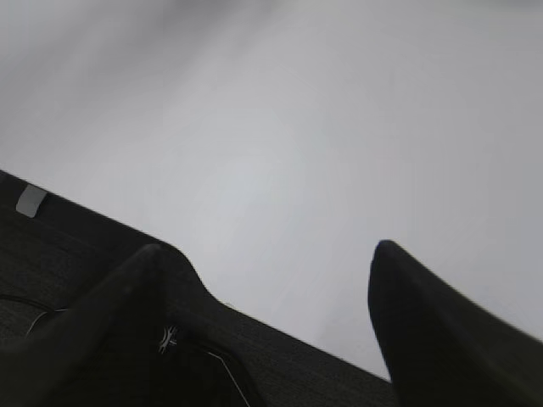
Query: How far is it from the point at (37, 383) over to the point at (221, 315)? Report lengths in millimeters. Format: JSON
Result: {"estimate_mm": 935}
Query: the depth at the point at (293, 375)? Report lengths in millimeters. Format: JSON
Result: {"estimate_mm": 910}
Query: I'm wondering how far the point at (249, 353) is from the point at (293, 375). Report lengths in millimeters. Format: JSON
Result: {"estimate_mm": 107}
